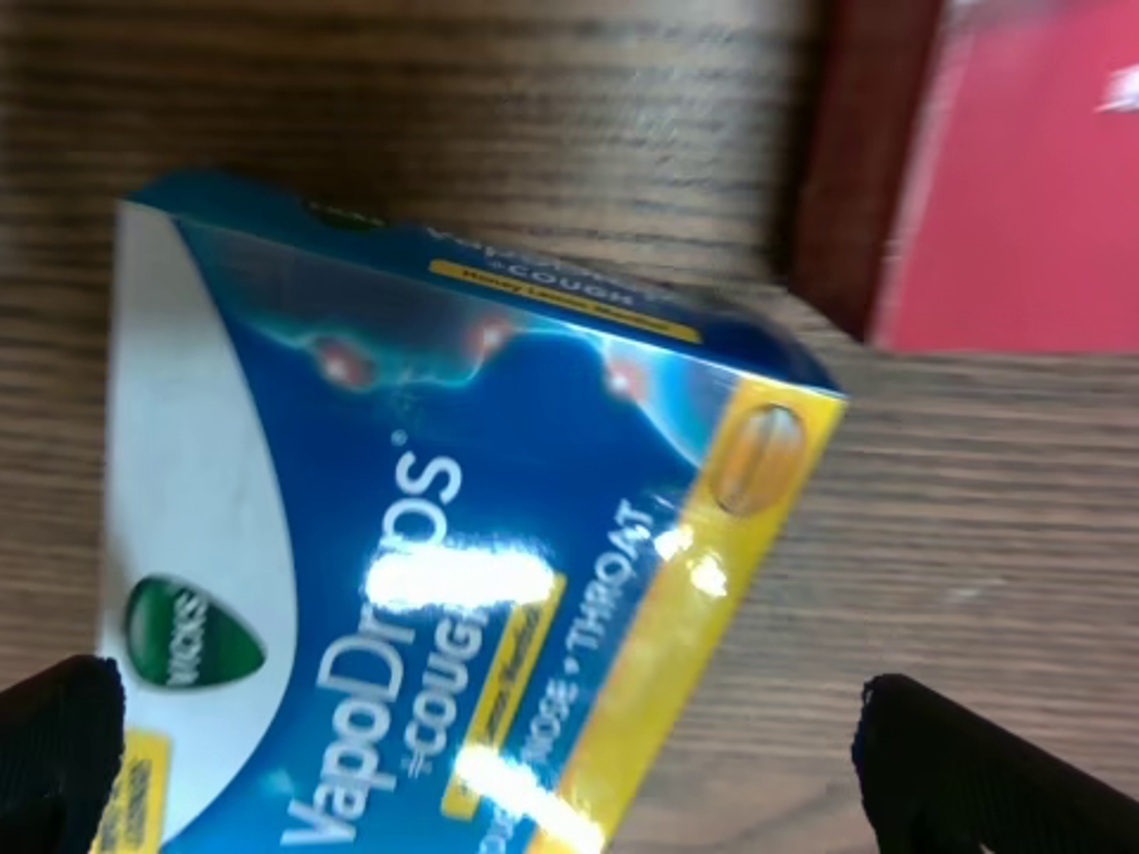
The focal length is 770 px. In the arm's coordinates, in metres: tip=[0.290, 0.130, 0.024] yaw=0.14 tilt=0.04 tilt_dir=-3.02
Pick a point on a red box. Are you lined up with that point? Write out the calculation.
Red box: at (1023, 190)
Going straight down, the gripper lands at: (483, 656)
Gap right in the picture ≈ 0.050 m
Gap up in the picture ≈ 0.062 m
Picture right, in the arm's axes = (cos(yaw), sin(yaw)) = (cos(0.14), sin(0.14)) = (0.990, 0.140)
Picture up, in the arm's axes = (-sin(yaw), cos(yaw)) = (-0.140, 0.990)
Move = gap right × picture right + gap up × picture up = 0.050 × (0.990, 0.140) + 0.062 × (-0.140, 0.990) = (0.041, 0.068) m
New position = tip + move = (0.290, 0.130) + (0.041, 0.068) = (0.331, 0.198) m
Distance to move = √(0.041² + 0.068²) = 0.079 m
Lined up (within 0.02 m)? 0.079 ≥ 0.02, so no
